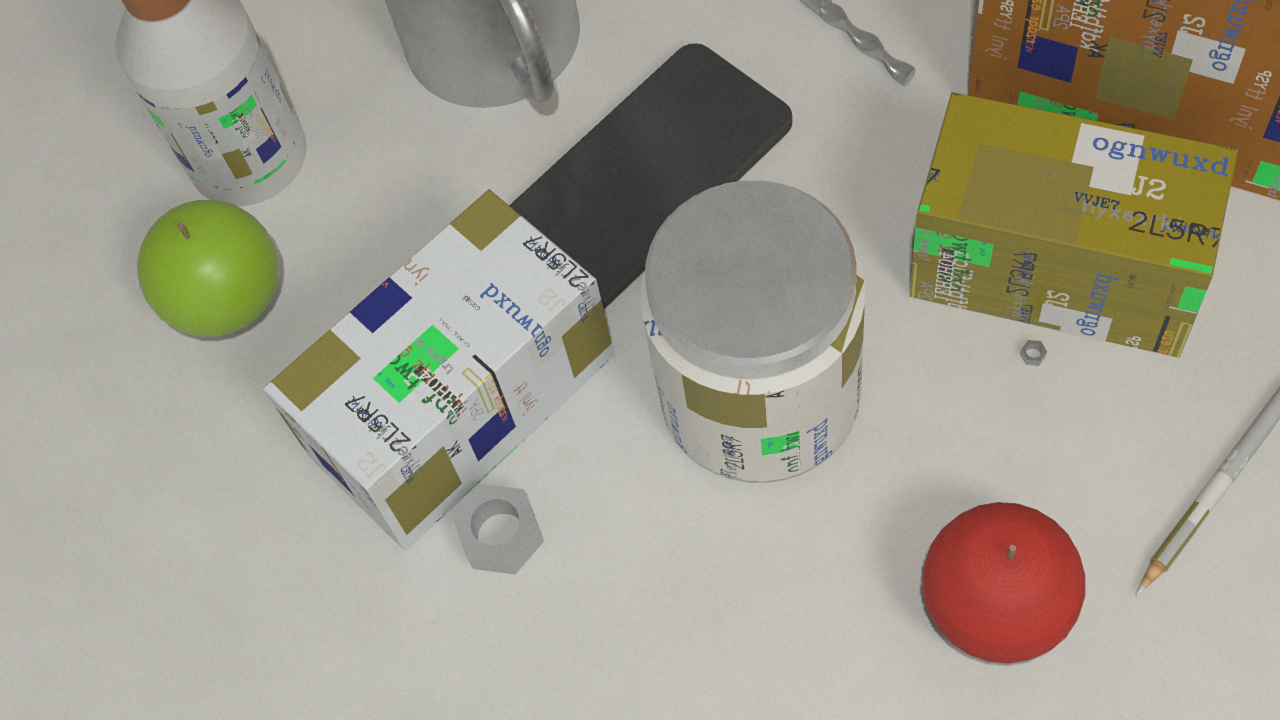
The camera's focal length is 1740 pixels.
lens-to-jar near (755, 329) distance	64.6 centimetres.
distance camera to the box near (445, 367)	69.8 centimetres.
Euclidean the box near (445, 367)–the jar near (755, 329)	13.2 centimetres.
